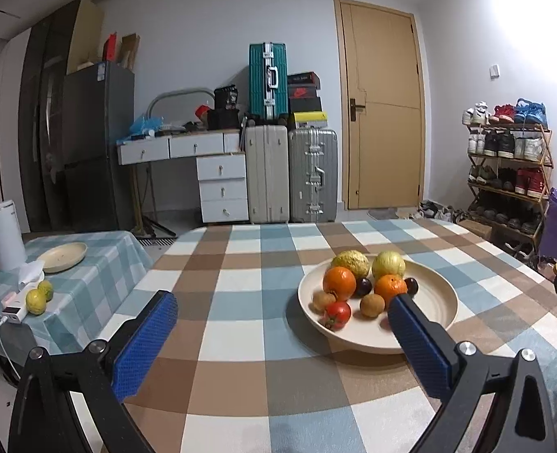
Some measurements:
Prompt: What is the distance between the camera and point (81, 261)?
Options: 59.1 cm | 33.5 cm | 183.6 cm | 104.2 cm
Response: 59.1 cm

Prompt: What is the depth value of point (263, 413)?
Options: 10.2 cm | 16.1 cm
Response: 16.1 cm

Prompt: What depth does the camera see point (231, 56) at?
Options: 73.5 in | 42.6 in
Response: 73.5 in

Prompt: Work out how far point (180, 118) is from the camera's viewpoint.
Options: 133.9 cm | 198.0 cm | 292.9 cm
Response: 198.0 cm

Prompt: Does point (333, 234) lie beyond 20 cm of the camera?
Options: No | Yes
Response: Yes

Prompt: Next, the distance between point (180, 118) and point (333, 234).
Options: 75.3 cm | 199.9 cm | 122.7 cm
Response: 199.9 cm

